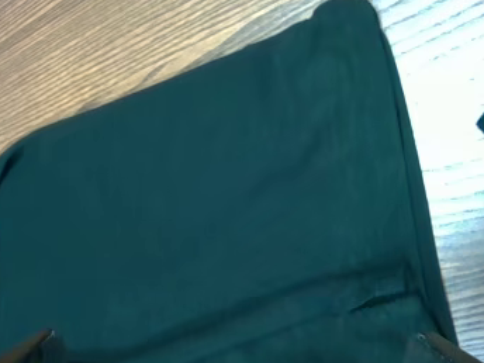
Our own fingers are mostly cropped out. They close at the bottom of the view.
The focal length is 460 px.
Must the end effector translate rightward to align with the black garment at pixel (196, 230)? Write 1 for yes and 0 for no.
0
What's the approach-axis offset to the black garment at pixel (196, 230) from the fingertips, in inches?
8.6
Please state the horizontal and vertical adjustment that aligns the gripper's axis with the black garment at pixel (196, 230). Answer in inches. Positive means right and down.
(-1.1, 3.7)
